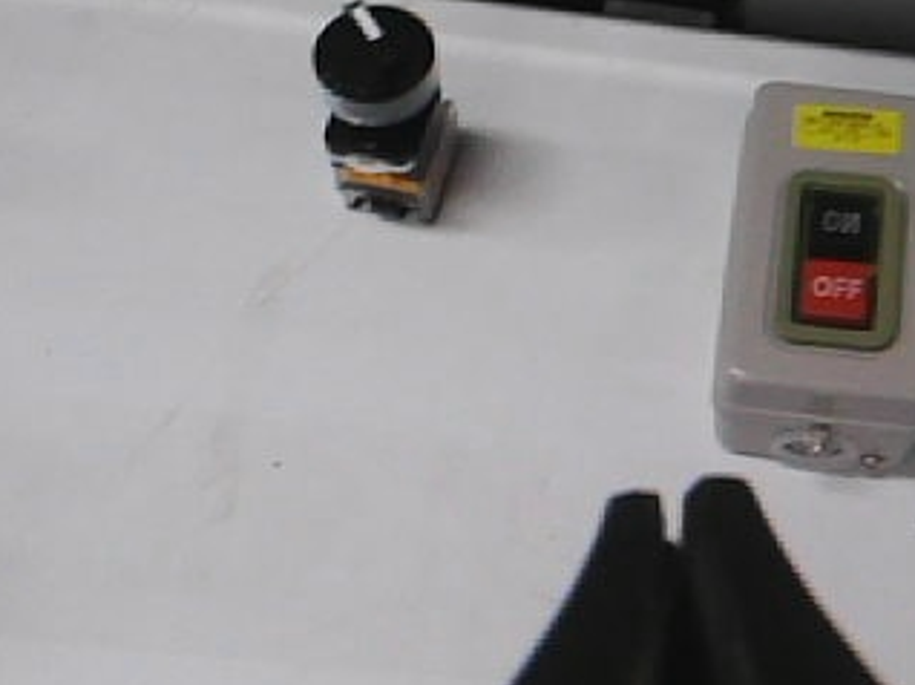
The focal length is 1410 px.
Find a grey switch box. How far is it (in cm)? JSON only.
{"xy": [827, 358], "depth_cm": 36.8}
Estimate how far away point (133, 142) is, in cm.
45.7
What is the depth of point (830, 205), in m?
0.390
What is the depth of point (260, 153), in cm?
45.6
